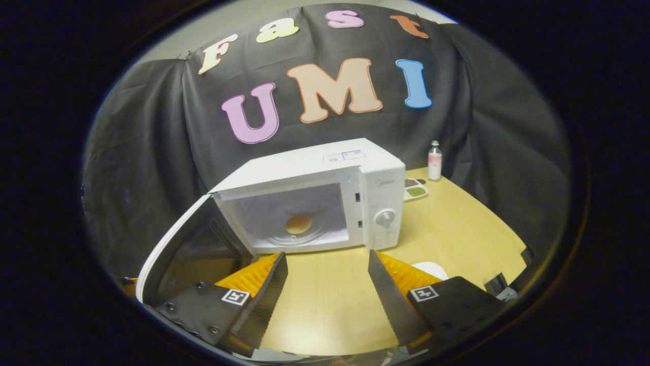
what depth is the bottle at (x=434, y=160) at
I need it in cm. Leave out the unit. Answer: 56
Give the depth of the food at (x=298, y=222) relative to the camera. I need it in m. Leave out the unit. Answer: 0.46
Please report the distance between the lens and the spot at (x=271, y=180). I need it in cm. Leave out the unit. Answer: 30
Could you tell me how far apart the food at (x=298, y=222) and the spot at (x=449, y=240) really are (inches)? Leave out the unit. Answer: 17
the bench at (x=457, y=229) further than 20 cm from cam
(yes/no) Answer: yes
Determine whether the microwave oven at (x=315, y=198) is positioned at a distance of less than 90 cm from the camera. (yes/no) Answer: yes
